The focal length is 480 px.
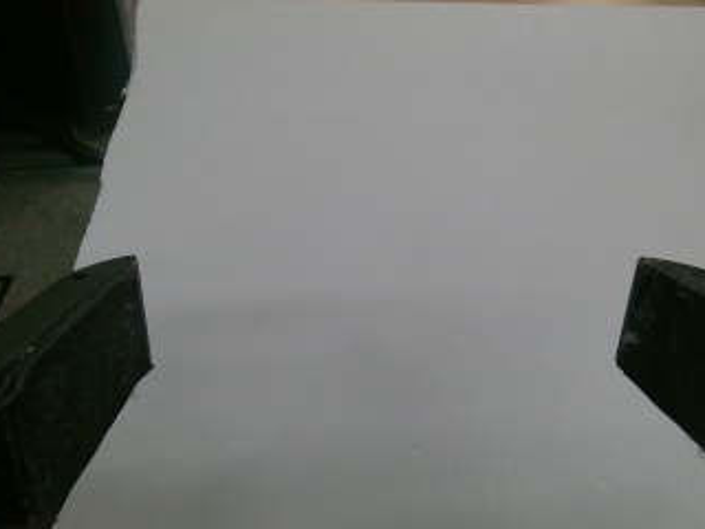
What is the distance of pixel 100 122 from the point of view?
1228 millimetres

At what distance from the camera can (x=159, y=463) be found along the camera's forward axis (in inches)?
5.06

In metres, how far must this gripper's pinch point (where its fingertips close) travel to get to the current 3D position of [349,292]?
0.066

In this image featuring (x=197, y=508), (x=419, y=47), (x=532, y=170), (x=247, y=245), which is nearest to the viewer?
(x=197, y=508)

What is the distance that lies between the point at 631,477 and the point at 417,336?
0.073 m

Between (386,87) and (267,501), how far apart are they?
0.250 meters

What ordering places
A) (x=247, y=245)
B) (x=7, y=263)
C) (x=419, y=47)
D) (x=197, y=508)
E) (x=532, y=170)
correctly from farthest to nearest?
(x=7, y=263) → (x=419, y=47) → (x=532, y=170) → (x=247, y=245) → (x=197, y=508)

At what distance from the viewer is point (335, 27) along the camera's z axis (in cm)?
36.0

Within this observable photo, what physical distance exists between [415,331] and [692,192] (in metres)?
0.178

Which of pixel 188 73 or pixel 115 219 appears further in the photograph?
pixel 188 73

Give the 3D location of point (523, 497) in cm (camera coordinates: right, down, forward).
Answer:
(4.7, 6.4, 13.2)

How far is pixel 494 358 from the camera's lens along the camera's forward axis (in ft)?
0.536

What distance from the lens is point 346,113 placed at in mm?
272

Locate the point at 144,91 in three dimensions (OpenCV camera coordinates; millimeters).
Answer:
(-120, -100, 268)

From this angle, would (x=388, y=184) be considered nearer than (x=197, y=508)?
No

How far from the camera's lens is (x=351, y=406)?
14.6 cm

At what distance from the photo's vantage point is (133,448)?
5.13 inches

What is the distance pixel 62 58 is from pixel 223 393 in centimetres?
127.6

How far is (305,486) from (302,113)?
202 millimetres

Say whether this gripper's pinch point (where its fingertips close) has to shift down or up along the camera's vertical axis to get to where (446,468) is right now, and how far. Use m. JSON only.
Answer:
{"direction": "down", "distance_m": 0.051}

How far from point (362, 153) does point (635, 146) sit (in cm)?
15.7

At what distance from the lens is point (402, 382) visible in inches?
6.05

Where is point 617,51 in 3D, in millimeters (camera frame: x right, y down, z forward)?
(204, -164, 373)

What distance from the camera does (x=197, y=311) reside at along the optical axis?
16.5cm

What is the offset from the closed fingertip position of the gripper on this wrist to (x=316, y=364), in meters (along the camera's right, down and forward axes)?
(-0.017, 0.026, 0.042)

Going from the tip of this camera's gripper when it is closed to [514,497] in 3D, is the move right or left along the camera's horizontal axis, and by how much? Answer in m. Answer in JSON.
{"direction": "right", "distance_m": 0.039}
